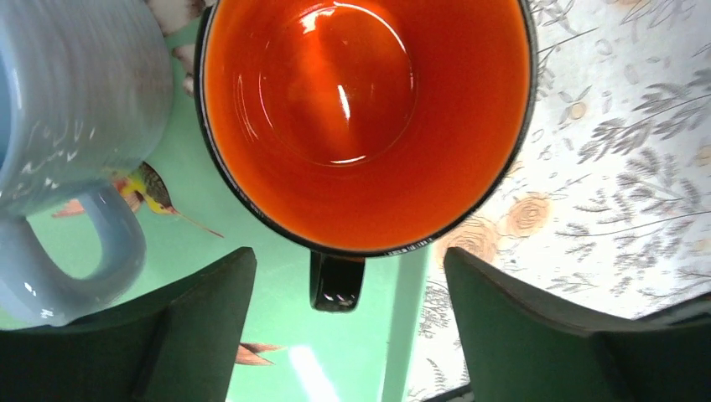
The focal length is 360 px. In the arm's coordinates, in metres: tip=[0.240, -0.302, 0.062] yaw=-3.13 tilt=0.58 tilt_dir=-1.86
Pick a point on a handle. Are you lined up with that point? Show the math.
Handle: at (336, 271)
Where the gripper would land: (351, 250)
Offset right in the image ≈ -0.011 m
Offset up in the image ≈ 0.007 m (as if seen from straight overhead; perspective puts the point's pixel below the landing spot)
Image right, in the arm's axes = (cos(yaw), sin(yaw)) = (cos(-3.13), sin(-3.13)) = (-1.000, -0.012)
Image up, in the arm's axes = (-sin(yaw), cos(yaw)) = (0.012, -1.000)
Move = offset right · image right + offset up · image up = -0.011 · (-1.000, -0.012) + 0.007 · (0.012, -1.000) = (0.011, -0.007) m
Goal = tip + move = (0.240, -0.302) + (0.011, -0.007) = (0.251, -0.309) m
Distance to move = √(0.011² + (-0.007)²) = 0.013 m
Lined up (within 0.02 m)? 0.013 < 0.02, so yes
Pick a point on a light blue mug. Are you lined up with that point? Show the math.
Light blue mug: at (87, 69)
Where the gripper would land: (351, 250)
Offset right in the image ≈ -0.076 m
Offset up in the image ≈ 0.069 m
Image right, in the arm's axes = (cos(yaw), sin(yaw)) = (cos(-3.13), sin(-3.13)) = (-1.000, -0.012)
Image up, in the arm's axes = (-sin(yaw), cos(yaw)) = (0.012, -1.000)
Move = offset right · image right + offset up · image up = -0.076 · (-1.000, -0.012) + 0.069 · (0.012, -1.000) = (0.077, -0.068) m
Goal = tip + move = (0.240, -0.302) + (0.077, -0.068) = (0.317, -0.370) m
Distance to move = √(0.077² + (-0.068)²) = 0.103 m
Lined up (within 0.02 m)? 0.103 ≥ 0.02, so no
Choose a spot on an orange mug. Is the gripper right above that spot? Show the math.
Orange mug: at (366, 95)
Where the gripper would land: (351, 250)
Offset right in the image ≈ 0.014 m
Offset up in the image ≈ 0.060 m
Image right, in the arm's axes = (cos(yaw), sin(yaw)) = (cos(-3.13), sin(-3.13)) = (-1.000, -0.012)
Image up, in the arm's axes = (-sin(yaw), cos(yaw)) = (0.012, -1.000)
Move = offset right · image right + offset up · image up = 0.014 · (-1.000, -0.012) + 0.060 · (0.012, -1.000) = (-0.013, -0.060) m
Goal = tip + move = (0.240, -0.302) + (-0.013, -0.060) = (0.227, -0.362) m
Distance to move = √((-0.013)² + (-0.060)²) = 0.061 m
Lined up (within 0.02 m)? 0.061 ≥ 0.02, so no
